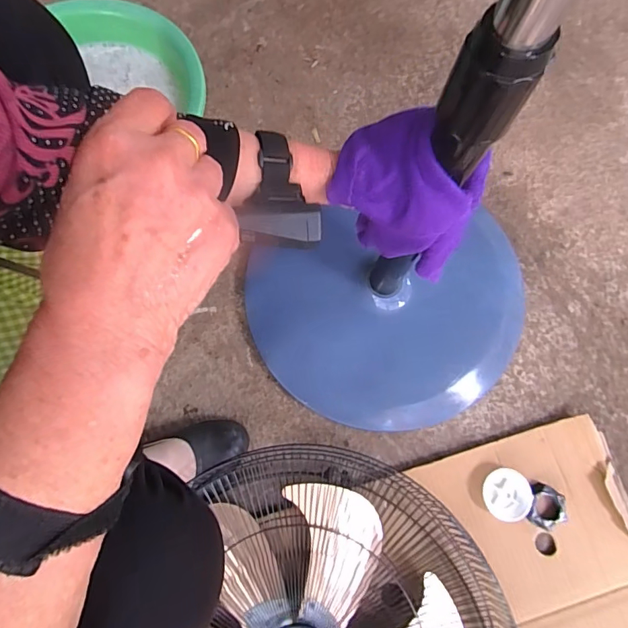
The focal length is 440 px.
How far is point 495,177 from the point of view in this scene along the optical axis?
0.783m

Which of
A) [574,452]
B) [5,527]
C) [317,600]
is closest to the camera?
[5,527]

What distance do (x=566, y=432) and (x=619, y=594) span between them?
0.672 ft

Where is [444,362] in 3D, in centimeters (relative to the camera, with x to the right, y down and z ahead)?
(19.2, 7.1, 66.8)

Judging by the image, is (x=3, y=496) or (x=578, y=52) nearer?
(x=3, y=496)

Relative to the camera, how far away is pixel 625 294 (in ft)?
2.362

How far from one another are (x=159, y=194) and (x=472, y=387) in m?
0.587

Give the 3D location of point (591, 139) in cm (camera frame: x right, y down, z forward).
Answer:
(49.3, -31.2, 79.2)

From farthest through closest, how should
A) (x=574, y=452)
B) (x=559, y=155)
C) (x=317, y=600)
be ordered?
(x=559, y=155) > (x=574, y=452) > (x=317, y=600)

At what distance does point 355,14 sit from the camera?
86.5cm

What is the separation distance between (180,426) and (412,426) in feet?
1.107

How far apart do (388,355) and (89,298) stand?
54.6 cm

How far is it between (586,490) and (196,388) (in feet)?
1.859

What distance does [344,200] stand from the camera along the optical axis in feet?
1.135

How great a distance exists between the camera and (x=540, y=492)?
2.071 ft

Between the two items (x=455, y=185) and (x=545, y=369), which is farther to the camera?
(x=545, y=369)

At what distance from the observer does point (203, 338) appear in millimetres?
693

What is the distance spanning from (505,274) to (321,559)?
47.8cm

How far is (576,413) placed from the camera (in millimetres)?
668

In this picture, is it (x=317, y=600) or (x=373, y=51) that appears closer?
(x=317, y=600)

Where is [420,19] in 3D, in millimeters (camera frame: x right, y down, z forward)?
(210, -586, 854)

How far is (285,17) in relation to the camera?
0.855 metres

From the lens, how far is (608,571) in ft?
2.034
